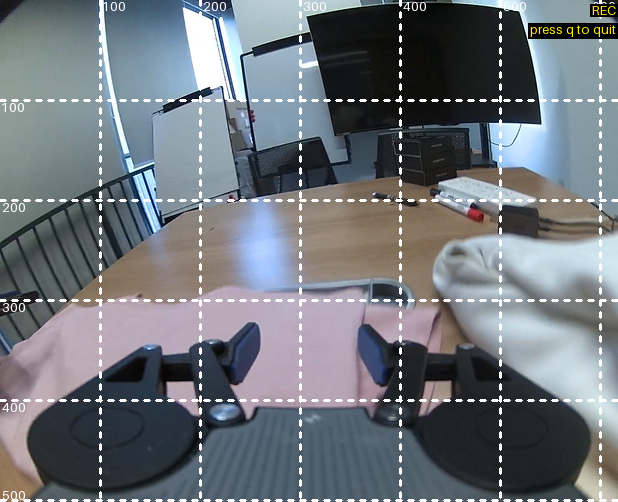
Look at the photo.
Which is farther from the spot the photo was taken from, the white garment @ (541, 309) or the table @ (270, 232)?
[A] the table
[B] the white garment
A
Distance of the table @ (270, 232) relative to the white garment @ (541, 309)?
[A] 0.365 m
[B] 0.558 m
B
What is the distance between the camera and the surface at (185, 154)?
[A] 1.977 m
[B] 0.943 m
A
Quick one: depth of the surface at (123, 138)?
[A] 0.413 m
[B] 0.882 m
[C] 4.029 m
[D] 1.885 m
D
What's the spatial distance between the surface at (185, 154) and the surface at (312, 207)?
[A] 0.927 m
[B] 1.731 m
B
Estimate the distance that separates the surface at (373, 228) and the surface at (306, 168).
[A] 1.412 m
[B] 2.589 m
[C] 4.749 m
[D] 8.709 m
A
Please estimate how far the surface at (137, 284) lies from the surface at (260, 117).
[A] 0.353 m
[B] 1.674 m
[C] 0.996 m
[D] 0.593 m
B
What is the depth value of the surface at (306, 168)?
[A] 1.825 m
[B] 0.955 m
A
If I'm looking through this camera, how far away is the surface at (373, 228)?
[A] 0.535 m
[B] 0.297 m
A
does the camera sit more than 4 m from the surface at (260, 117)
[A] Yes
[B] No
B
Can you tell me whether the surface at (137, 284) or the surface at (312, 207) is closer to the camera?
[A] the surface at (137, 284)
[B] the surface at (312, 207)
A
